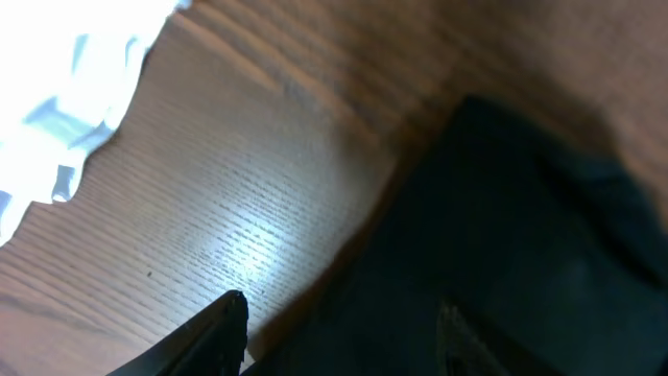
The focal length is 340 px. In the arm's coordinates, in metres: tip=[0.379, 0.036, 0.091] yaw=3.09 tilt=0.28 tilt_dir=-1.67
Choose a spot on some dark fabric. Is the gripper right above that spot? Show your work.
Dark fabric: at (518, 235)
Where the gripper would land: (333, 215)
Gap right in the picture ≈ 0.108 m
Gap up in the picture ≈ -0.010 m
Picture right, in the arm's axes = (cos(yaw), sin(yaw)) = (cos(3.09), sin(3.09)) = (-0.999, 0.052)
Picture up, in the arm's axes = (-sin(yaw), cos(yaw)) = (-0.052, -0.999)
Move = gap right · picture right + gap up · picture up = 0.108 · (-0.999, 0.052) + (-0.010) · (-0.052, -0.999) = (-0.107, 0.016) m
Goal = tip + move = (0.379, 0.036) + (-0.107, 0.016) = (0.272, 0.052) m
Length of the move = √((-0.107)² + 0.016²) = 0.108 m
Lined up (within 0.02 m)? 0.108 ≥ 0.02, so no
